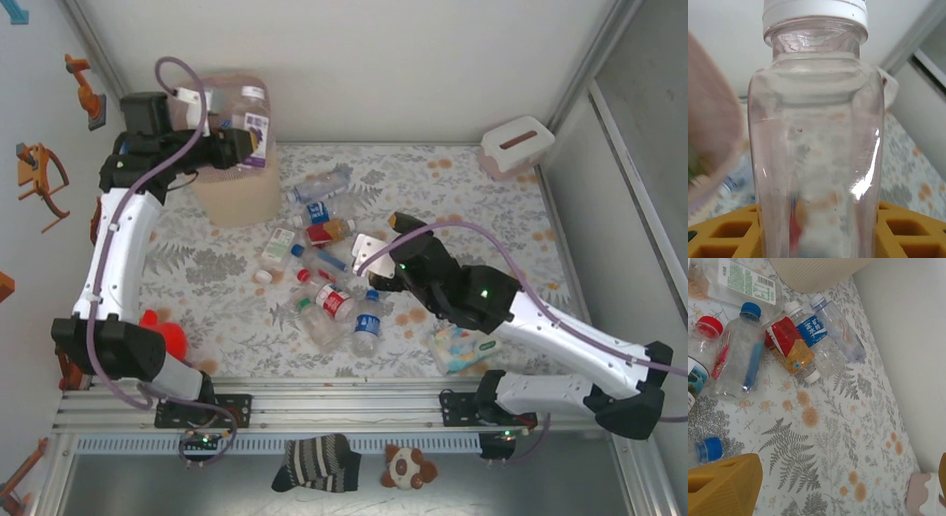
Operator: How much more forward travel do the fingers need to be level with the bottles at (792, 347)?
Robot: ~11.6 inches
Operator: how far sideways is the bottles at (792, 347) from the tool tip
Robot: left 3.9 inches
